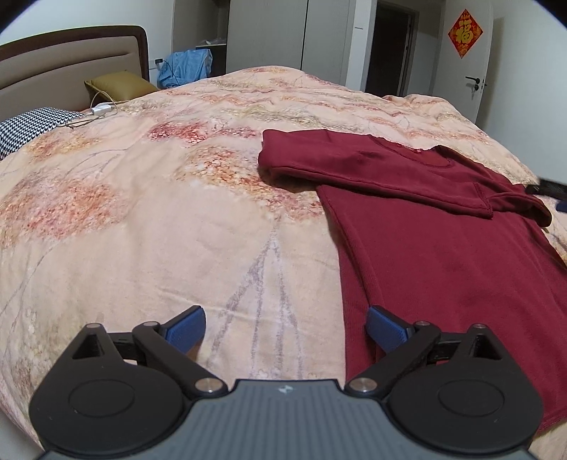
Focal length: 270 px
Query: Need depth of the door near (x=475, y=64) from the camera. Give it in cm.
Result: around 140.5 cm
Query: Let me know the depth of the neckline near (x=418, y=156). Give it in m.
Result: around 0.443 m
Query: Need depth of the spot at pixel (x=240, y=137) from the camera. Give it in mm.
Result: around 404 mm
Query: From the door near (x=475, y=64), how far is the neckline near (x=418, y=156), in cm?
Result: around 216.8 cm
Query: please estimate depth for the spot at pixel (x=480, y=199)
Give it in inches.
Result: around 12.3 in
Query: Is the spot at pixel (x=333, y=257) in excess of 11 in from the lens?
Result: no
